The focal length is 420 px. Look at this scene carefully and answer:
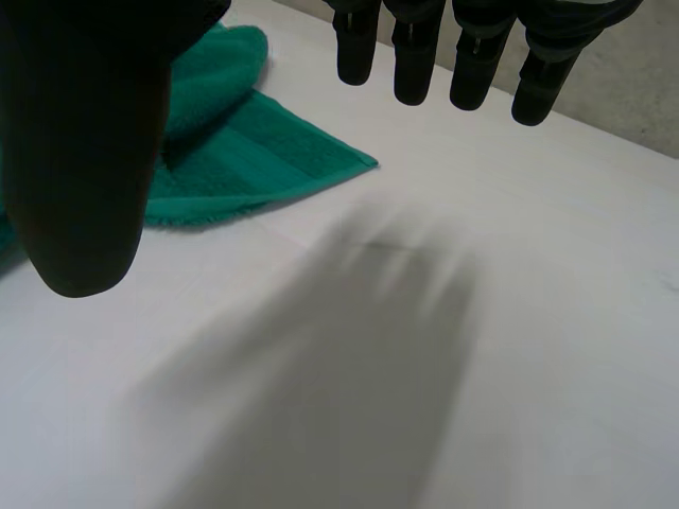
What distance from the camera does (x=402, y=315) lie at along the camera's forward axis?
0.703 feet

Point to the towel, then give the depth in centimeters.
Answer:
[244,159], 28.8 centimeters

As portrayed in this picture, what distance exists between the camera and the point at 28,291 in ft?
0.589

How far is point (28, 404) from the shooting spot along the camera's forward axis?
0.151m

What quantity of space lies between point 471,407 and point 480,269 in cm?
9.4

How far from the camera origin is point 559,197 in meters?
0.356

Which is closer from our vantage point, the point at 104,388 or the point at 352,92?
the point at 104,388

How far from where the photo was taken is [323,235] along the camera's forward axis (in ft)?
0.797

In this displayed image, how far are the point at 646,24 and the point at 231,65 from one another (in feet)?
1.671

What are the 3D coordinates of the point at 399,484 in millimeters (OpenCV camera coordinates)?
(24, 89, 158)

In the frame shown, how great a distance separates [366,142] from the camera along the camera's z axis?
345 mm

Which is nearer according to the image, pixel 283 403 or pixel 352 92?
pixel 283 403

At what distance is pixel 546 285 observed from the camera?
258 millimetres

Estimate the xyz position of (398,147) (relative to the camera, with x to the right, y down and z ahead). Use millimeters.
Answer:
(52, -86, 350)

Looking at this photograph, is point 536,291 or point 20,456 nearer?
point 20,456

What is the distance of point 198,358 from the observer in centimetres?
17.5

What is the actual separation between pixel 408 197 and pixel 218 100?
0.543 feet

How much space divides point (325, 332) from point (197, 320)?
5.8 cm
